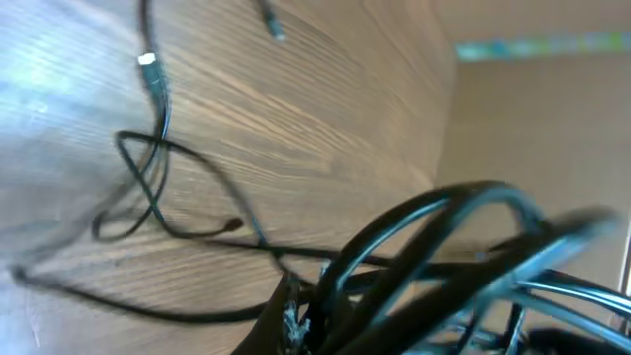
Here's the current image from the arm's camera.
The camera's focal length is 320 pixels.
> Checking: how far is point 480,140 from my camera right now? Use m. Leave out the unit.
0.885
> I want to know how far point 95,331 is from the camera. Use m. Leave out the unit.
0.273
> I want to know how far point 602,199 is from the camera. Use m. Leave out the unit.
0.711
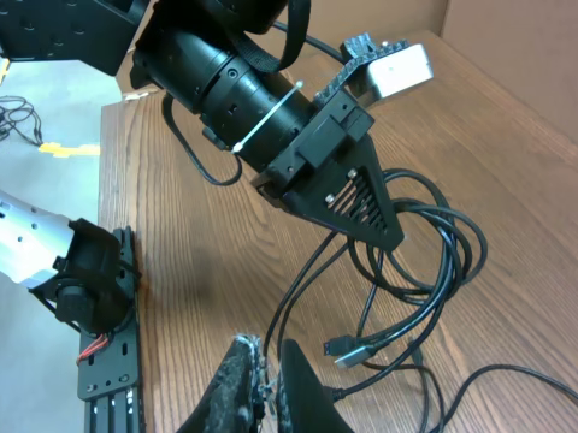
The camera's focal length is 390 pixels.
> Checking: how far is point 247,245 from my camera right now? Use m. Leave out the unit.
0.581
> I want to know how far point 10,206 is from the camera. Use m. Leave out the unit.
0.343
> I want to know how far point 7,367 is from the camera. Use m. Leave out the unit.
1.352
